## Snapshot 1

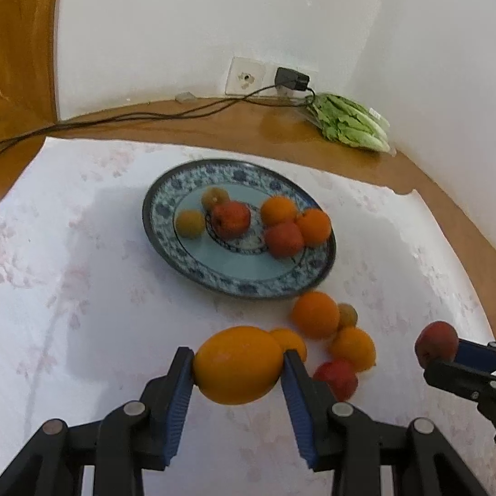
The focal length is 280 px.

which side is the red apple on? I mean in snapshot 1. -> right
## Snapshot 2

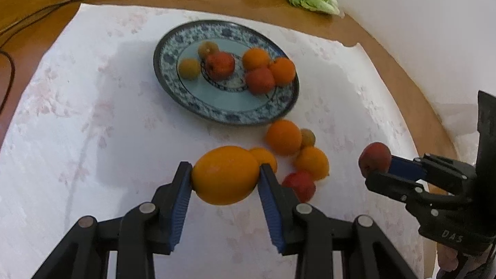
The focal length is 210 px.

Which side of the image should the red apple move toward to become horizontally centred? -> left
